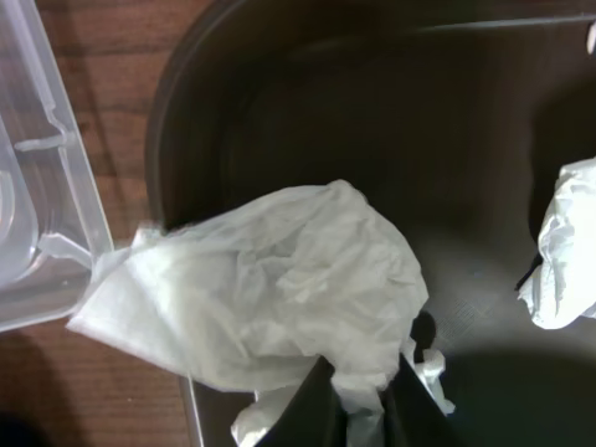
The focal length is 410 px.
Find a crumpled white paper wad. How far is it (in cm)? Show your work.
Pixel: (268, 286)
Opposite edges: (236, 390), (265, 195)
Size in pixels = sqrt((265 - 236)**2 + (390 - 195)**2) = 197 px
Physical size ~ 4.5 cm
Depth = focal length * physical size / size in pixels = 410 * 4.5 / 197 = 9.4 cm
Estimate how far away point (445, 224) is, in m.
0.105
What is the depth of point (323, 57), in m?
0.099
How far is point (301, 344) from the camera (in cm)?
8.6
